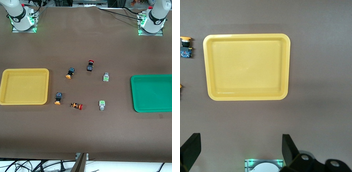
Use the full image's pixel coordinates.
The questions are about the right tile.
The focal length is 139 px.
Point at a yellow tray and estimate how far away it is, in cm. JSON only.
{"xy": [246, 35], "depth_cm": 53.0}
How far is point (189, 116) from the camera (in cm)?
64.6
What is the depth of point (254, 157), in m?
0.71
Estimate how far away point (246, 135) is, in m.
0.67
